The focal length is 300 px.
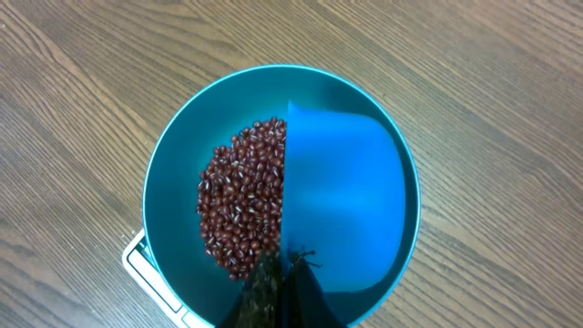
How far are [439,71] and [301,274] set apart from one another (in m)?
0.283

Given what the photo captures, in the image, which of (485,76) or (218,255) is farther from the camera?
(485,76)

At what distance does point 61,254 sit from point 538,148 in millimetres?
466

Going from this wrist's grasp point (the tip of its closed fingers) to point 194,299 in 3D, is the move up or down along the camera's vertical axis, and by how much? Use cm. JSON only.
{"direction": "down", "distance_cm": 4.9}

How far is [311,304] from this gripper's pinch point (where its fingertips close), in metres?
0.034

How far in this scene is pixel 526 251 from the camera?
26.1 centimetres

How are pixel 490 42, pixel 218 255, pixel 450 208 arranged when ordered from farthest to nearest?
pixel 490 42
pixel 450 208
pixel 218 255

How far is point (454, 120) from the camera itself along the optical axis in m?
0.281

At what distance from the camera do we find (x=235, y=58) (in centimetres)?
30.3

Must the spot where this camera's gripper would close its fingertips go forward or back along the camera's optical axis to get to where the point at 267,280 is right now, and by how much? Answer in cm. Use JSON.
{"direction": "back", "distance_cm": 2.1}

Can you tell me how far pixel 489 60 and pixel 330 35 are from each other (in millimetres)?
158

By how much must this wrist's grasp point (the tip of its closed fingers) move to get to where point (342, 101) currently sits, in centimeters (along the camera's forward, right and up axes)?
(10.5, 3.7, 7.6)

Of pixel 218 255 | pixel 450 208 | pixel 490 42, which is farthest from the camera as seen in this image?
pixel 490 42

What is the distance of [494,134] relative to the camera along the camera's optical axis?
10.92 inches

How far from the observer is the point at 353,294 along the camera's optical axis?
0.605 feet

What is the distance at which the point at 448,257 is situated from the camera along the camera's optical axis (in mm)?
264

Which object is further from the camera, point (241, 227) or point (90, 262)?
point (90, 262)

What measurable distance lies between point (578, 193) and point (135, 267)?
406 mm

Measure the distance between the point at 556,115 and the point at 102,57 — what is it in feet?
1.500

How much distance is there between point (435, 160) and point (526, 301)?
14.2 cm

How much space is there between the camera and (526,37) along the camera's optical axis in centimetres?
28.9

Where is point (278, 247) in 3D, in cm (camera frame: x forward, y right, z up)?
(21.8, -0.8, -6.3)

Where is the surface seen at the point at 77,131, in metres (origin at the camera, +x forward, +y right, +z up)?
(0.301, -0.217, 0.032)

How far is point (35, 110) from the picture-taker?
0.308 m

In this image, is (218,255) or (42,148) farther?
(42,148)

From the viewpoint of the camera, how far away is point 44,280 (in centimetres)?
28.2

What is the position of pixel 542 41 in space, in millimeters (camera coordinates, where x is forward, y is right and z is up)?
(287, 249, 119)
